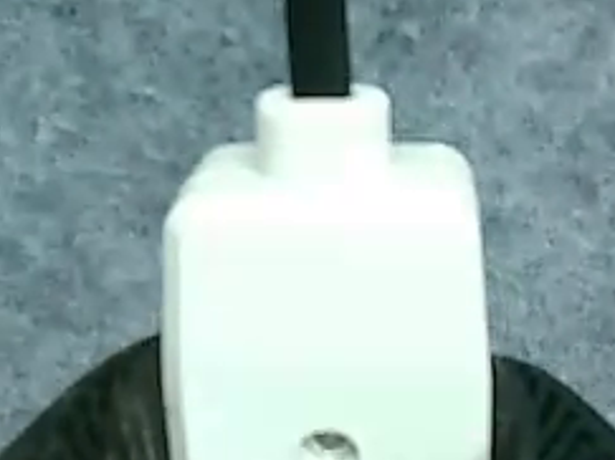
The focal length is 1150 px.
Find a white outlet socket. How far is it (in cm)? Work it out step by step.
Location: (325, 337)
Edges: (163, 371), (489, 371)
Apparent size = 489 - 163 = 326 px
True size ≈ 3.2 cm
Distance = focal length * true size / apparent size = 1150 * 3.2 / 326 = 11.3 cm
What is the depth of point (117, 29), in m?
0.168
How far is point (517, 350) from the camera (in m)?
0.169
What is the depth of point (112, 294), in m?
0.174
